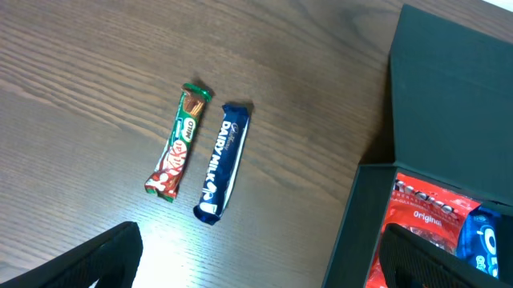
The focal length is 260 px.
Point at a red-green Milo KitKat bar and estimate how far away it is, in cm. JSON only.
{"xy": [161, 184], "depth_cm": 29.9}
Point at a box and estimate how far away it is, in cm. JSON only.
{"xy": [451, 63], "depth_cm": 36.3}
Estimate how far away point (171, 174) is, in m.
0.300
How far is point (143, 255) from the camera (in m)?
0.315
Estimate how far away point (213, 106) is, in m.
0.334
